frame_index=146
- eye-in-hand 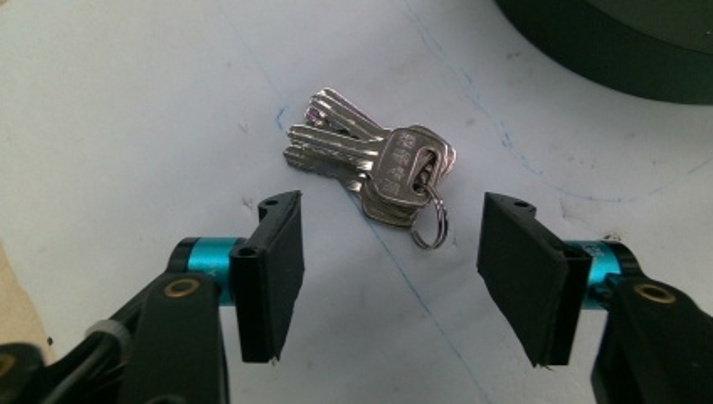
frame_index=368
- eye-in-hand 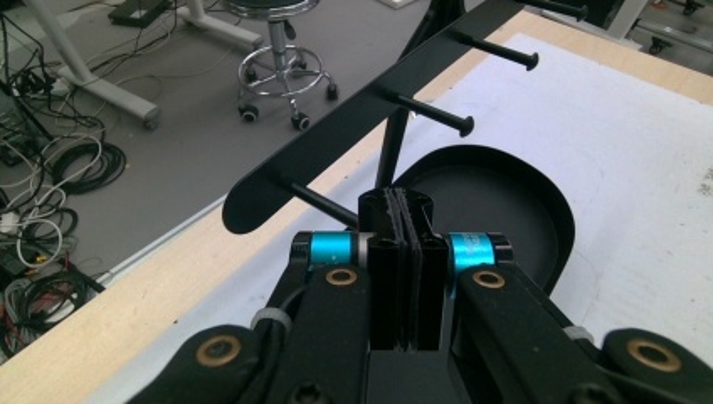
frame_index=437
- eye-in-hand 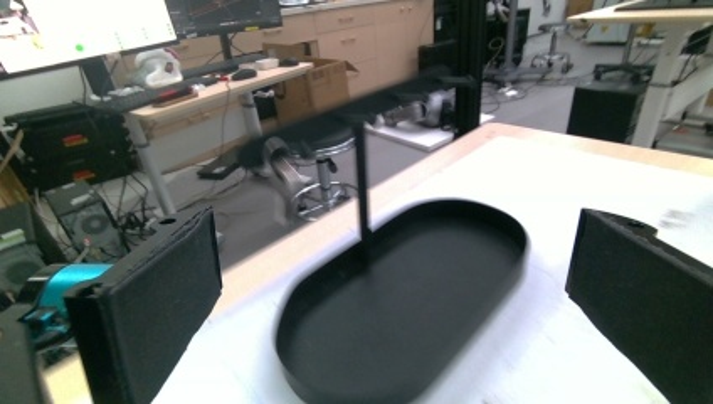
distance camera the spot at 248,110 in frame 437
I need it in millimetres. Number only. 1909
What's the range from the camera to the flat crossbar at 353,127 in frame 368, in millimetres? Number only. 155
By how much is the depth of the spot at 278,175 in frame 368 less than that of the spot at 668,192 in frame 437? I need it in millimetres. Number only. 356
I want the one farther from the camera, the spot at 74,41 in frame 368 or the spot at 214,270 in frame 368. spot at 74,41 in frame 368
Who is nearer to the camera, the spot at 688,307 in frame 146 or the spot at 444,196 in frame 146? spot at 688,307 in frame 146
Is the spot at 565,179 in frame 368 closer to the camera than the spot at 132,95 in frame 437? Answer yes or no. yes
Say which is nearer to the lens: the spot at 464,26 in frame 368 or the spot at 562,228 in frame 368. spot at 464,26 in frame 368
